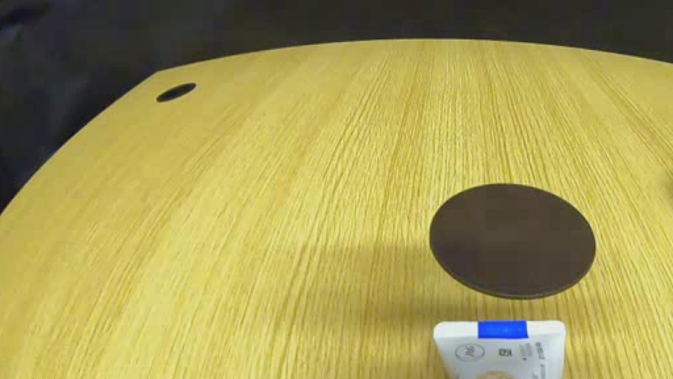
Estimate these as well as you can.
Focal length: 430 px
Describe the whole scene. A pale, wood-grain table with a curved edge stands against a dark background. A dark brown round disc lies on it, with a white item bearing a blue patch and printed markings just in front at the bottom of the view. A smaller dark oval is visible near the table's far left edge.
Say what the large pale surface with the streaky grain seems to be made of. It seems to be made of wood or a wood-effect laminate.
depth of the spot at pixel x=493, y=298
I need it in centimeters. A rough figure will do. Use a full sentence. The image puts the spot at pixel x=493, y=298 at a depth of 18 centimetres.
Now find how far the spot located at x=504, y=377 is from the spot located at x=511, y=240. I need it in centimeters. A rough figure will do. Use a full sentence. The distance from the spot located at x=511, y=240 to the spot located at x=504, y=377 is 11 centimetres.
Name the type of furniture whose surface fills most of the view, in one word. Table
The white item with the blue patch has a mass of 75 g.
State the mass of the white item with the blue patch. The white item with the blue patch has a mass of 75 g.
